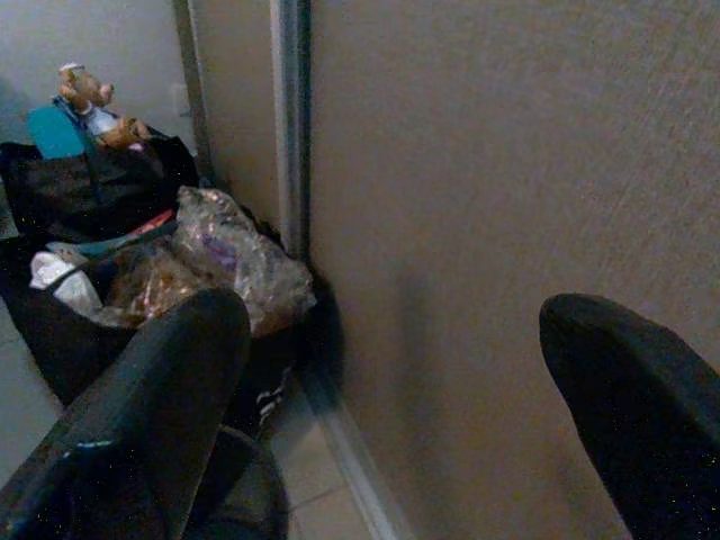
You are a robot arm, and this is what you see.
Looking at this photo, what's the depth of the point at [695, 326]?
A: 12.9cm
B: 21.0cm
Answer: B
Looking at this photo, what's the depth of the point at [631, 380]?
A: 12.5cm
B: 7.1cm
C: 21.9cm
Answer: B
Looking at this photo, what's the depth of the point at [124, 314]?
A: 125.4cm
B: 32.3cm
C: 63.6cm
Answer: C
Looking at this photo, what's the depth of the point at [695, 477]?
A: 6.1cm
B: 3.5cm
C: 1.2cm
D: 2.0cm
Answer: A
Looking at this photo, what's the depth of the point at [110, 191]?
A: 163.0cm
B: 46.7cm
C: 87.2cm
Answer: C
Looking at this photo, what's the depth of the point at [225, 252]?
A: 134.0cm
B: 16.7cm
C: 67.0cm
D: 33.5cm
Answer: C
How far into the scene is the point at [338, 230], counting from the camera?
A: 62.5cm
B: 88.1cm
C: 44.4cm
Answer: A
